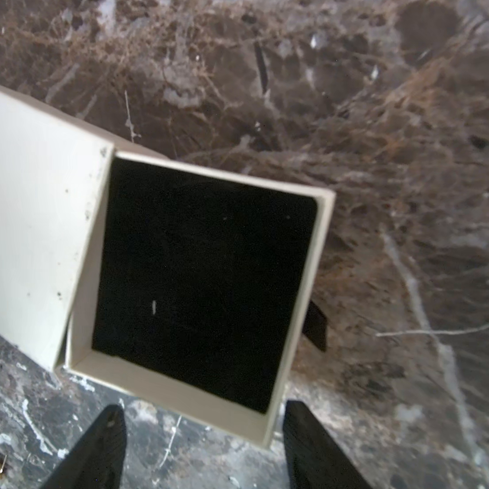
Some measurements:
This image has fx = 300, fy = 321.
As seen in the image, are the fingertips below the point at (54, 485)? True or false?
False.
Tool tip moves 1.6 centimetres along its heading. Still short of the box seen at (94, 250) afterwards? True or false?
true
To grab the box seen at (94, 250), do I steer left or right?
I'm going with left.
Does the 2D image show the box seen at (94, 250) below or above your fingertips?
The box seen at (94, 250) appears above the fingertips in the 2D image.
